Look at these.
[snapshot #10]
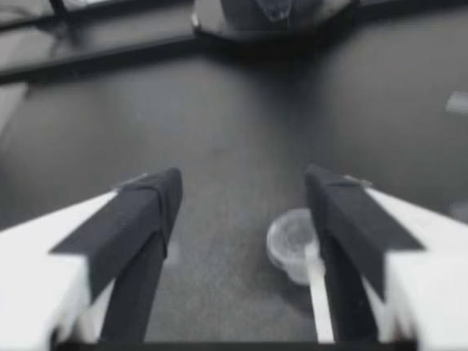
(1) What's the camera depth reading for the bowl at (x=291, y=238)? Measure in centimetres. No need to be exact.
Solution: 33 centimeters
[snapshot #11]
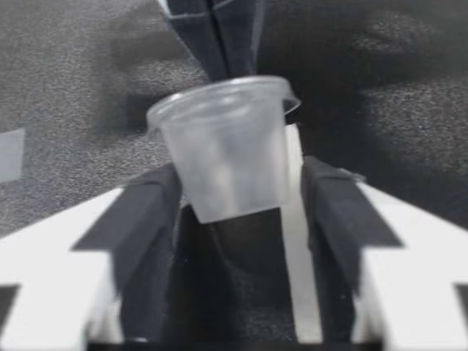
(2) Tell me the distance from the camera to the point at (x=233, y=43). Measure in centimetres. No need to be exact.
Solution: 12 centimeters
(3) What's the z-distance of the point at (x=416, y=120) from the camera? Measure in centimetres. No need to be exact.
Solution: 15 centimeters
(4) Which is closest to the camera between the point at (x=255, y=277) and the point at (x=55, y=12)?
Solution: The point at (x=255, y=277)
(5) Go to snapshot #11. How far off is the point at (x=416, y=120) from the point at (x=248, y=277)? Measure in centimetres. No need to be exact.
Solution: 7 centimeters
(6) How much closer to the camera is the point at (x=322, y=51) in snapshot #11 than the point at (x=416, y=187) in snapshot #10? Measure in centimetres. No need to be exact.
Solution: 22 centimeters
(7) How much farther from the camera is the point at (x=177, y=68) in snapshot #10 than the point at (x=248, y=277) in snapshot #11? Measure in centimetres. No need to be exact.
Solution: 47 centimeters
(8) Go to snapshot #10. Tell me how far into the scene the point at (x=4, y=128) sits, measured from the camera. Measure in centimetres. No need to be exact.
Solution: 59 centimeters
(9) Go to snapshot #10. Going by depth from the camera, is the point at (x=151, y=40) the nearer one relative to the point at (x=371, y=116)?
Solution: No
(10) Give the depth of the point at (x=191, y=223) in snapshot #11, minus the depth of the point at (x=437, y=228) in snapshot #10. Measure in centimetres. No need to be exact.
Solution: 8 centimeters
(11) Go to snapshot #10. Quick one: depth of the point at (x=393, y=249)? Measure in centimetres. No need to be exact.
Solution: 7 centimeters
